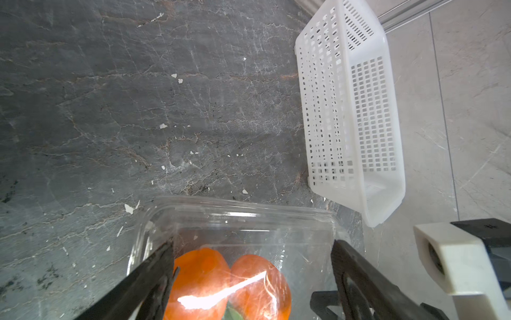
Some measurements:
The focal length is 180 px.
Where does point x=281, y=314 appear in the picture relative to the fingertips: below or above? below
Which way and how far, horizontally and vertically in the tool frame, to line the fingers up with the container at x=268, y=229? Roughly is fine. right by 2 cm, then down by 12 cm
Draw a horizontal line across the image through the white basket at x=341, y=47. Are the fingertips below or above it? below
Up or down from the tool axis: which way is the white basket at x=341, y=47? up
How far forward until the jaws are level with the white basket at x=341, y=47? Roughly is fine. 21 cm
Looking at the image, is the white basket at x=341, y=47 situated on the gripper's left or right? right
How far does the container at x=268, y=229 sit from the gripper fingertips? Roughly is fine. 17 cm
